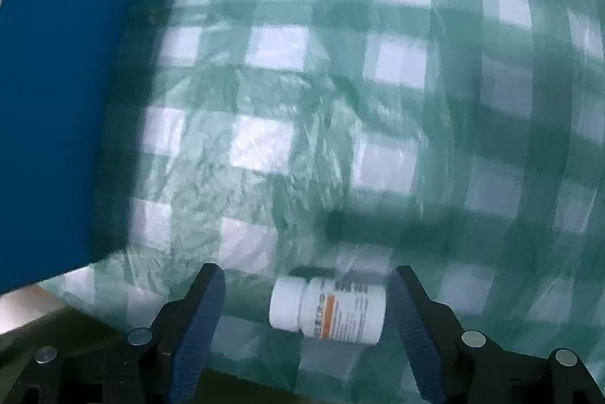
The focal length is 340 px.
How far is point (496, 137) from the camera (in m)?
0.174
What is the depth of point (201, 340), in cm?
8.7
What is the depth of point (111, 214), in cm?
20.7
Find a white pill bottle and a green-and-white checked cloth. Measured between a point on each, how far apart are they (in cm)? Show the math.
White pill bottle: at (328, 309), depth ≈ 15.6 cm
Green-and-white checked cloth: at (429, 79), depth ≈ 17.7 cm
Offset in the image plane ≈ 13.5 cm
Depth offset = 17.7 − 15.6 = 2.1 cm
Total distance = √(offset in the image plane² + depth offset²) = √(13.5² + 2.1²) = 13.7 cm
